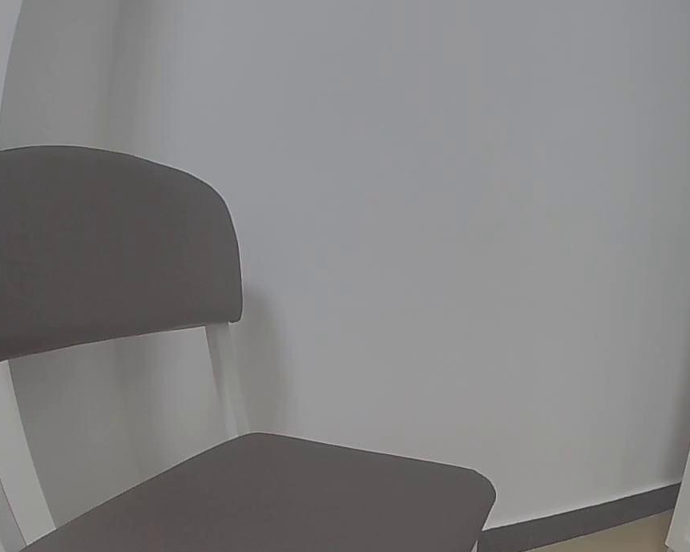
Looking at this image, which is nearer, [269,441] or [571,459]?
[269,441]

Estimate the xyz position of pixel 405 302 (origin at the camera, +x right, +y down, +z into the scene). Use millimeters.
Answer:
(104, 44, 744)

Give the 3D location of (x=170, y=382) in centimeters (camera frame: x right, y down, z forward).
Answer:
(-30.2, 16.2, 69.9)

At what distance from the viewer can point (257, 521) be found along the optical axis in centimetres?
33.8

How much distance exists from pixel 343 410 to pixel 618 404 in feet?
2.081

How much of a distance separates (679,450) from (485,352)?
69.2cm

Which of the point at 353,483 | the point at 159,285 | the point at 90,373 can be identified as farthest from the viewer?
the point at 90,373

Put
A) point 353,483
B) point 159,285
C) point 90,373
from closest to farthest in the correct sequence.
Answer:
point 353,483, point 159,285, point 90,373

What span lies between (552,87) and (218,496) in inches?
34.36

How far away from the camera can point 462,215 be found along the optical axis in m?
0.751

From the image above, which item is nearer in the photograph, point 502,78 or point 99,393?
point 99,393

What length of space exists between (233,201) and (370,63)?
321 mm

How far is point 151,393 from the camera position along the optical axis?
2.281ft

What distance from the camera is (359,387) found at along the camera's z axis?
2.422 ft

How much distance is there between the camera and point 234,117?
0.714m

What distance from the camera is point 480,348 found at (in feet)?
2.486

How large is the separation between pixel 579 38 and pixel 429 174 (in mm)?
450

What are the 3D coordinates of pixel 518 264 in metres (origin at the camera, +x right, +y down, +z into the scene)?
(0.321, -0.033, 0.761)

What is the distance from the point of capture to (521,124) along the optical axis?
75.5 cm

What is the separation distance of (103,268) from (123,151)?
0.341 m

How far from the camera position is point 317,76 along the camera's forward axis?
72.3cm

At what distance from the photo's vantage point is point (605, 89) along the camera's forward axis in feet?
2.520

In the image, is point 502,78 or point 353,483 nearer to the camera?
point 353,483
